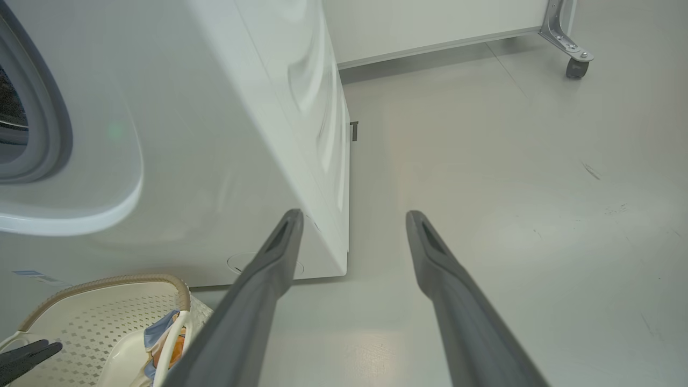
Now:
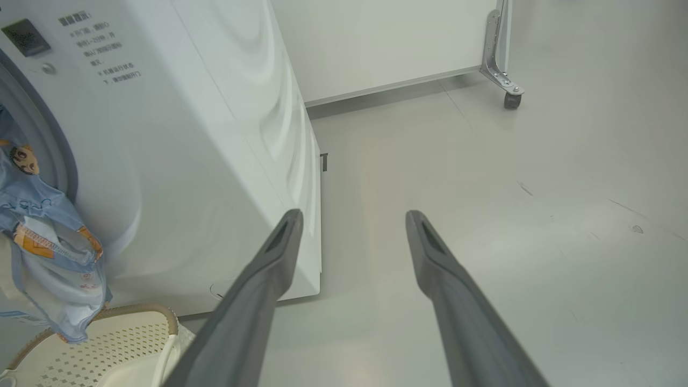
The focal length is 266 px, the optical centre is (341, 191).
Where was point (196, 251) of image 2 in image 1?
[210, 221]
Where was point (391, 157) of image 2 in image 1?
[430, 128]
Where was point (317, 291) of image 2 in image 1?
[343, 272]
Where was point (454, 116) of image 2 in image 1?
[506, 85]
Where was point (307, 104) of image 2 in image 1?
[340, 66]
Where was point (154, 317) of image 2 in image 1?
[166, 288]
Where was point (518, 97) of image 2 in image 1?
[585, 64]
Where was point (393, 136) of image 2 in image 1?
[433, 104]
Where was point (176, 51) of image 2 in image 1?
out of view
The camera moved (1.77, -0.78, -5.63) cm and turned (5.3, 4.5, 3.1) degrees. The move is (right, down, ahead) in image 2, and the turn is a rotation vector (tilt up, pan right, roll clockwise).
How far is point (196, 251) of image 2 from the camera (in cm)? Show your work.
In image 1: (210, 221)
Lens distortion: small
Corrected for the turn = (210, 221) rotated by (-5.3, -4.5, -3.1) degrees = (183, 256)
Disparity in x = 183 − 196 = -13 px
Pixels from centre = 183 − 341 = -158 px
Depth = (focal length × move right − pixels from centre × move ahead) ÷ disparity = (266 × 1.77 − (-158) × (-5.63)) ÷ (-13) = (470.82 − 889.54) ÷ (-13) = -418.72 ÷ (-13) = 32.2 cm
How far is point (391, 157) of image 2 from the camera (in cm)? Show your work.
In image 1: (430, 128)
Lens distortion: small
Corrected for the turn = (430, 128) rotated by (-5.3, -4.5, -3.1) degrees = (403, 151)
Disparity in x = 403 − 391 = 12 px
Pixels from centre = 403 − 341 = 62 px
Depth = (focal length × move right − pixels from centre × move ahead) ÷ disparity = (266 × 1.77 − 62 × (-5.63)) ÷ 12 = (470.82 − (-349.06)) ÷ 12 = 819.88 ÷ 12 = 68.3 cm
